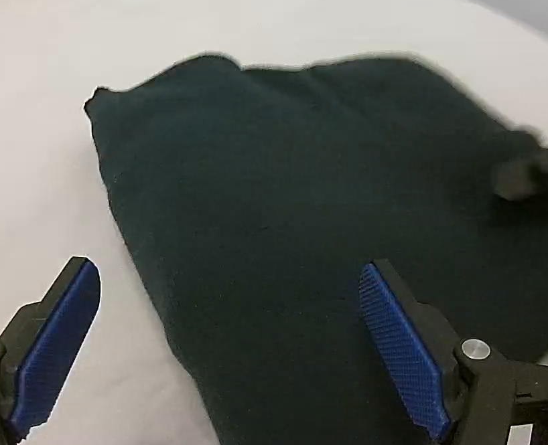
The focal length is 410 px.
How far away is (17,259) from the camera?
254 millimetres

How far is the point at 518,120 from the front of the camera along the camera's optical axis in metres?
0.33

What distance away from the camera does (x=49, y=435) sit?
172mm

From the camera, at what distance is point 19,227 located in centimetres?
27.6

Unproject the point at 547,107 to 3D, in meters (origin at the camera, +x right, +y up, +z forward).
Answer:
(0.279, 0.101, 0.340)

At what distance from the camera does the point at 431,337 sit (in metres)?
0.08

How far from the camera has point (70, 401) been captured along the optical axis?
0.611 ft

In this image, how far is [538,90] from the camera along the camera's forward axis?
36.4 cm

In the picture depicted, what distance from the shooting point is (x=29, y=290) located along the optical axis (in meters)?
0.24

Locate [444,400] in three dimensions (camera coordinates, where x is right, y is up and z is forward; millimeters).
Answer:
(33, -35, 70)

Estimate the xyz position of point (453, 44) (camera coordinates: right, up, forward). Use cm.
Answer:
(22.5, 20.7, 44.1)

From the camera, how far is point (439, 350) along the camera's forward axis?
0.263 feet
